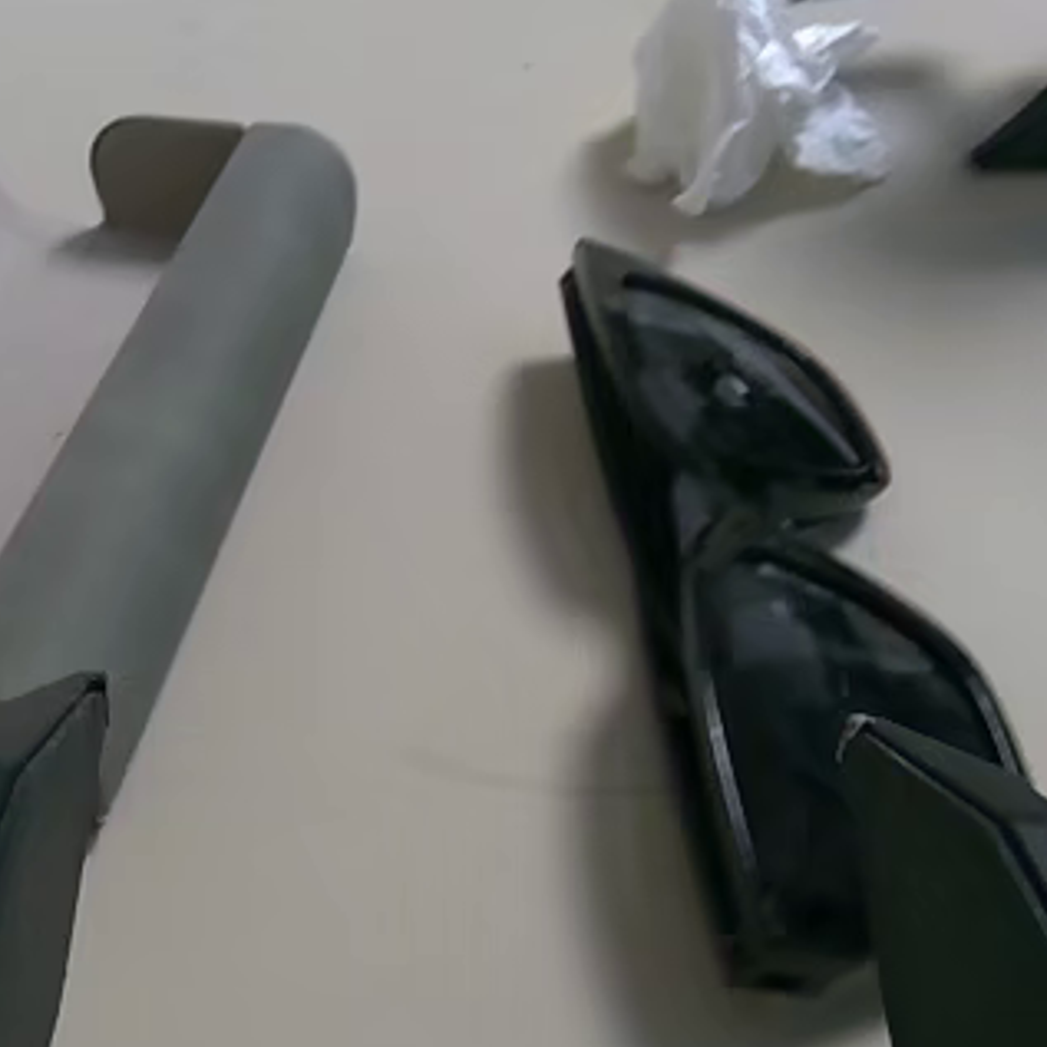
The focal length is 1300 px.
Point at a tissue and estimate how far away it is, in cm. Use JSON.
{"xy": [734, 84], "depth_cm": 26.7}
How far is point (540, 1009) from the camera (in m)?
0.170
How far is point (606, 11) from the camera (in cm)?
36.7
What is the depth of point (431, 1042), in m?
0.167
